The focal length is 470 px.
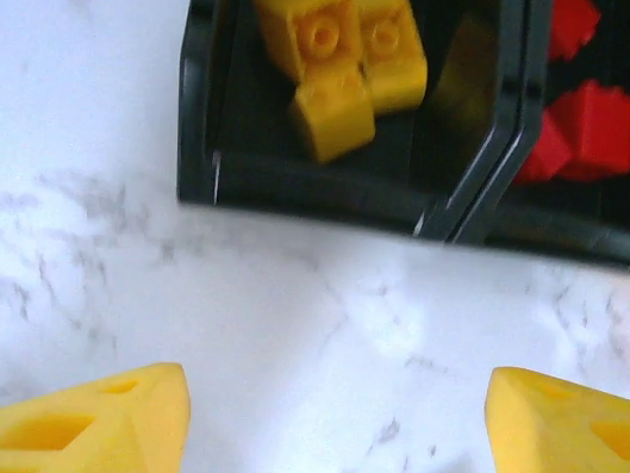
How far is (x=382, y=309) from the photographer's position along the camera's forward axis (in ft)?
0.78

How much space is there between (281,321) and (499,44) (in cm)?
15.2

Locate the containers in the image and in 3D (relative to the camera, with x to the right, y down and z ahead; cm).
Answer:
(312, 191), at (-0.1, -1.9, 19.6)

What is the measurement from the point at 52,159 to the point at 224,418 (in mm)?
142

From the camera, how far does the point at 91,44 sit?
221 millimetres

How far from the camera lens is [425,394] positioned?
0.24 m

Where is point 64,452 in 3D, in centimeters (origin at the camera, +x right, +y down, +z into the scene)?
(-3.3, 2.8, 6.2)

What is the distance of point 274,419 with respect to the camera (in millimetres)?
222

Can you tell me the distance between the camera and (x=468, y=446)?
240 millimetres

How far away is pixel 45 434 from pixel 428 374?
0.651 feet

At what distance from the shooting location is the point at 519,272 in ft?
0.83

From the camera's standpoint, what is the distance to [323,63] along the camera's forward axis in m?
0.21

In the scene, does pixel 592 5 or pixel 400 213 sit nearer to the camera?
pixel 400 213

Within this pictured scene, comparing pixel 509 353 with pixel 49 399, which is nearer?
pixel 49 399

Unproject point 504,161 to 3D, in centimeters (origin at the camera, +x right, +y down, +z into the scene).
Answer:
(7.4, -2.9, 18.0)

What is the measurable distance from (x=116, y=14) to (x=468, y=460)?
0.28m

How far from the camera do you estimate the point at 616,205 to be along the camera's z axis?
25.6 centimetres

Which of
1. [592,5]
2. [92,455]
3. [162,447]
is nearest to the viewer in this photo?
[92,455]
